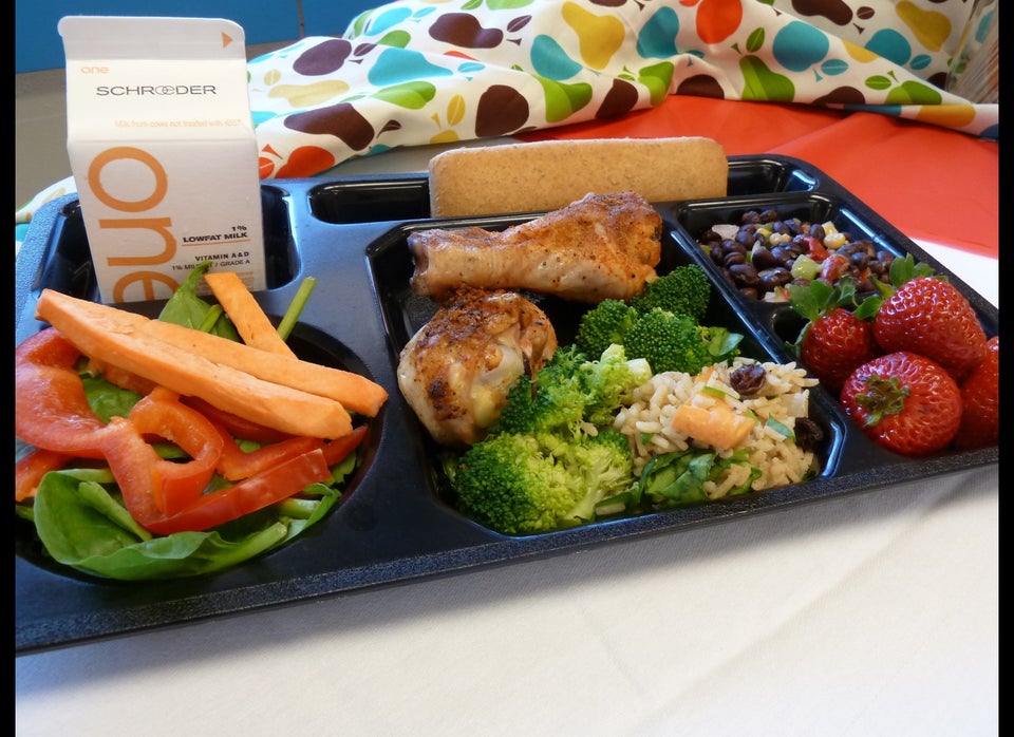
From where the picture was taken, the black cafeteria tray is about 32.3 cm away.
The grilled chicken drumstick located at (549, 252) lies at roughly 39.1 cm from the camera.
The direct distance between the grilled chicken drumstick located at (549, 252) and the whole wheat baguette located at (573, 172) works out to 7.4 cm.
